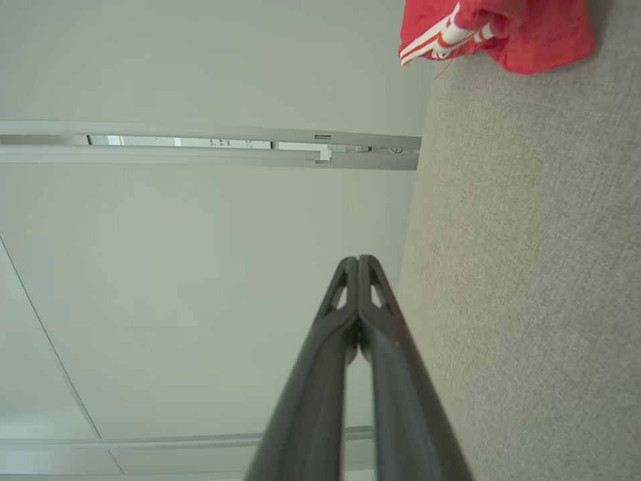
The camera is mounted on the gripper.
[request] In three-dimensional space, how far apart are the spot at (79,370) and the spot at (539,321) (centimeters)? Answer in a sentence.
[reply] In the real scene, the spot at (79,370) and the spot at (539,321) are separated by 123.2 centimeters, point to point.
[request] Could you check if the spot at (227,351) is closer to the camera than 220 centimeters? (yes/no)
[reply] yes
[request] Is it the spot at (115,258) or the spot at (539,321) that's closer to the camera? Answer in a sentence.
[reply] Of the spot at (115,258) and the spot at (539,321), nearest the camera position is the spot at (539,321).
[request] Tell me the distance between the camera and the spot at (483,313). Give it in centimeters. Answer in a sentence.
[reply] The estimated depth of the spot at (483,313) from the camera is 23.5 centimeters.
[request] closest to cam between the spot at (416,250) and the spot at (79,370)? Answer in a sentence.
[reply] Looking at the spot at (416,250) and the spot at (79,370), what sits nearer the lens is the spot at (416,250).
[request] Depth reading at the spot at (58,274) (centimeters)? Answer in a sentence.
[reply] Along the camera's viewing axis, the spot at (58,274) is 85.7 centimeters out.
